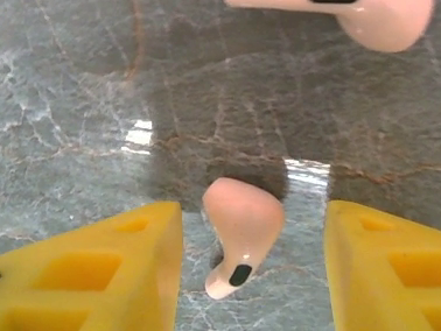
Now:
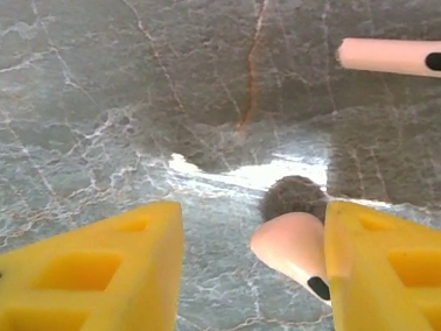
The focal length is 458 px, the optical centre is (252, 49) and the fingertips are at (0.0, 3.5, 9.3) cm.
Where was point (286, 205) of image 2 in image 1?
[182, 164]
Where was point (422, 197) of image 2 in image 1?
[325, 156]
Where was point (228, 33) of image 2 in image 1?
out of view
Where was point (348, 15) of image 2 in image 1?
out of view
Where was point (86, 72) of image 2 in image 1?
out of view
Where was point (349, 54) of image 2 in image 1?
out of view
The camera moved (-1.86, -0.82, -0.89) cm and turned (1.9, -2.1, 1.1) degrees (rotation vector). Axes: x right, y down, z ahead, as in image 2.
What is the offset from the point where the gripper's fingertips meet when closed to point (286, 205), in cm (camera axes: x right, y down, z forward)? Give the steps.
Match in image 1: (182, 164)
Lens distortion: small
Without the rotation = (182, 164) rotated by (-1.9, 2.1, -1.1) degrees = (201, 181)
Shift in x = 201 - 286 = -85 px
Pixels from centre = 201 - 252 = -51 px
Depth = (focal length · move right - pixels from centre · move ahead) / shift = (458 · (-1.86) - (-51) · (-0.89)) / (-85) = (-851.88 - 45.39) / (-85) = -897.27 / (-85) = 10.6 cm
Right of the camera = (x - centre x) · depth / focal length = (286 - 252) · 10.6 / 458 = 0.8 cm
Down from the camera = (y - centre y) · depth / focal length = (205 - 49) · 10.6 / 458 = 3.6 cm
From the fingertips = (right, down, depth) - fingertips = (0.8, 3.6, 10.6) - (0.0, 3.5, 9.3) = (0.8, 0.1, 1.3) cm
Would the fingertips close on that exact spot? maybe
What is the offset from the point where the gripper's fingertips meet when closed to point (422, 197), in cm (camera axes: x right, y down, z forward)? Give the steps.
Match in image 1: (325, 156)
Lens distortion: small
Without the rotation = (325, 156) rotated by (-1.9, 2.1, -1.1) degrees = (345, 171)
Shift in x = 345 - 422 = -77 px
Pixels from centre = 345 - 252 = 93 px
Depth = (focal length · move right - pixels from centre · move ahead) / shift = (458 · (-1.86) - 93 · (-0.89)) / (-77) = (-851.88 - (-82.77)) / (-77) = -769.11 / (-77) = 10.0 cm
Right of the camera = (x - centre x) · depth / focal length = (422 - 252) · 10.0 / 458 = 3.7 cm
Down from the camera = (y - centre y) · depth / focal length = (197 - 49) · 10.0 / 458 = 3.2 cm
From the fingertips = (right, down, depth) - fingertips = (3.7, 3.2, 10.0) - (0.0, 3.5, 9.3) = (3.7, -0.3, 0.7) cm
Would the fingertips close on that exact spot? maybe
